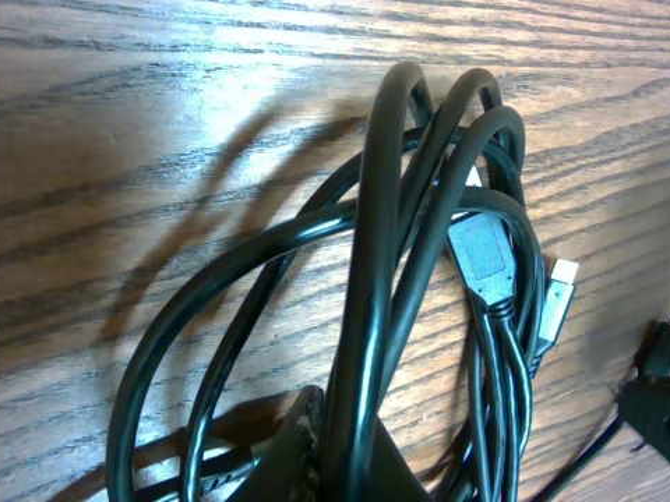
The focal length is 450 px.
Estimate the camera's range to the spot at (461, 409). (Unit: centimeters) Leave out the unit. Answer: 15.3
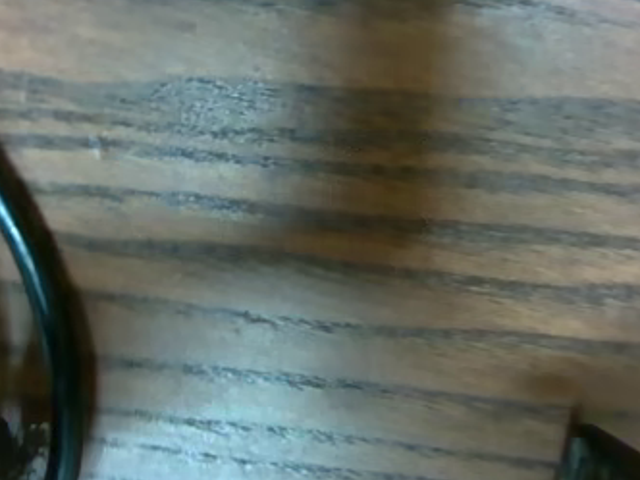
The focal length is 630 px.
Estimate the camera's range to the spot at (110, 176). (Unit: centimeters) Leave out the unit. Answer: 8.6
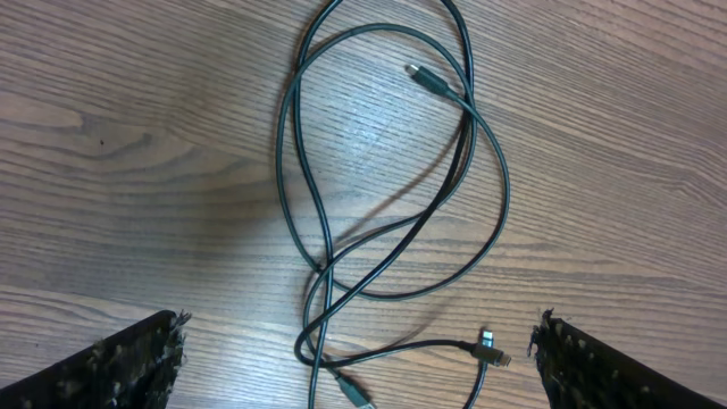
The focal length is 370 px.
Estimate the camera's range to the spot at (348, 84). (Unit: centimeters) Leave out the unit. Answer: 25.7
